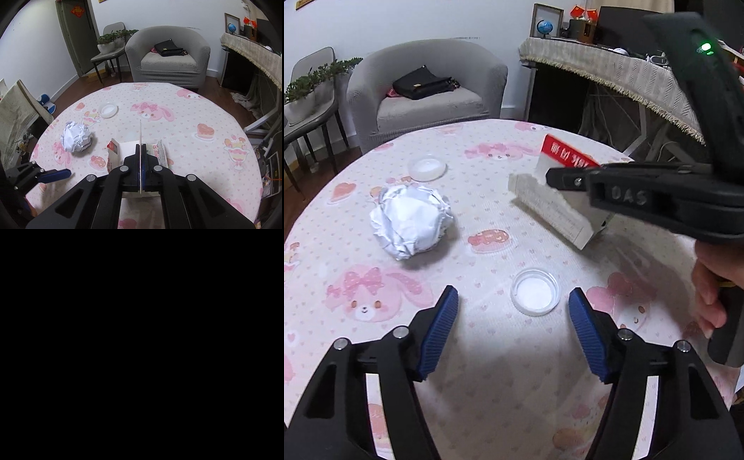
Determine whether the crumpled white paper ball located at (77,137) is positioned farther from the camera than the round table located at (202,109). Reply YES or NO. NO.
Tell me how far it is between the crumpled white paper ball located at (77,137) and the round table located at (202,109). Use mm. 223mm.
camera to the grey armchair located at (169,58) distance pls
Use mm. 821mm.
I'd like to know which is nearer the camera: pixel (129,160) or pixel (109,149). Pixel (129,160).
What distance separates pixel (140,71) from the camera? Use mm. 880mm.
I want to know how far pixel (107,50) is from the camera. Use mm. 1077mm.
